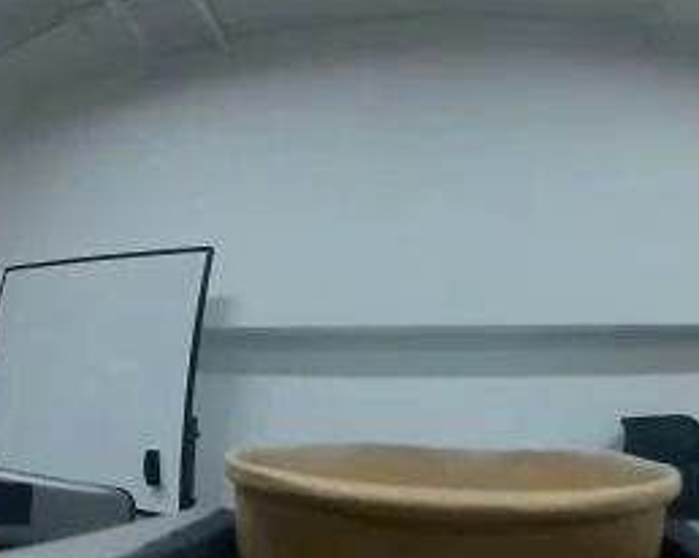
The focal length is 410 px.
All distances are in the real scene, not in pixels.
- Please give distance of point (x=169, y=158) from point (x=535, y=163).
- 5.4ft
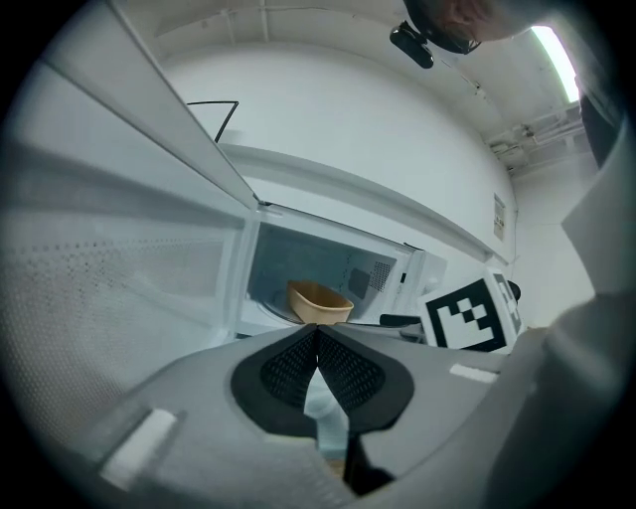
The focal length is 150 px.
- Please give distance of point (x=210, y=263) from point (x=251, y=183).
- 3.5ft
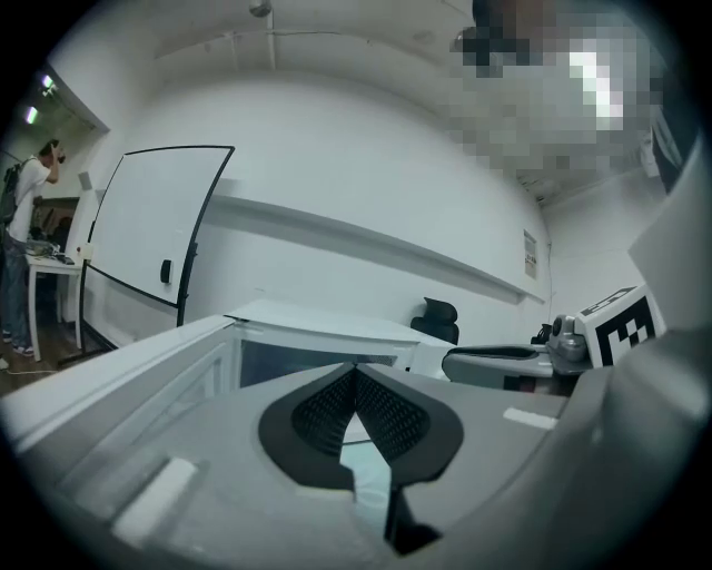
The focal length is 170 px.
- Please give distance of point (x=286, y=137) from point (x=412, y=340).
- 4.6ft
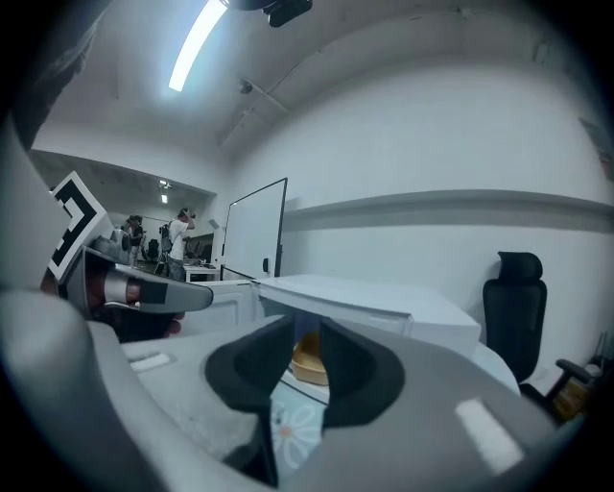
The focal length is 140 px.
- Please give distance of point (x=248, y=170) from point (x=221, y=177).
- 3.0ft
